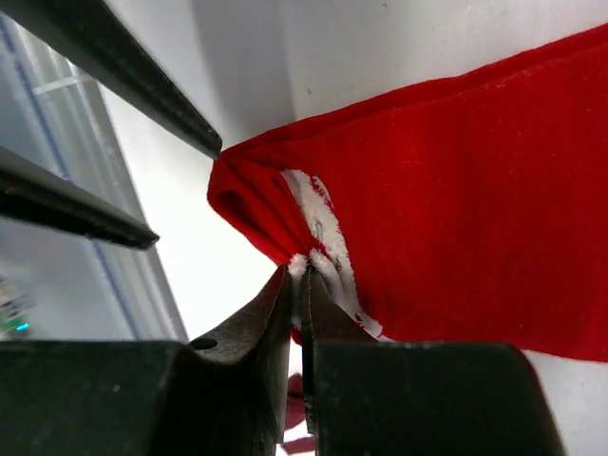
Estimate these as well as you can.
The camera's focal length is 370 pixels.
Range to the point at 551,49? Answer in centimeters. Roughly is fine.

8 cm

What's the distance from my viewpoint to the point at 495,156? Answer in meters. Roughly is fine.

0.10 m

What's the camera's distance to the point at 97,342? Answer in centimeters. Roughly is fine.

3 cm

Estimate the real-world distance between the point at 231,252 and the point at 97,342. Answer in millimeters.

156 mm

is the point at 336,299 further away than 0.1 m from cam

Yes

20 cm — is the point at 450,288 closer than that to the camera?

Yes

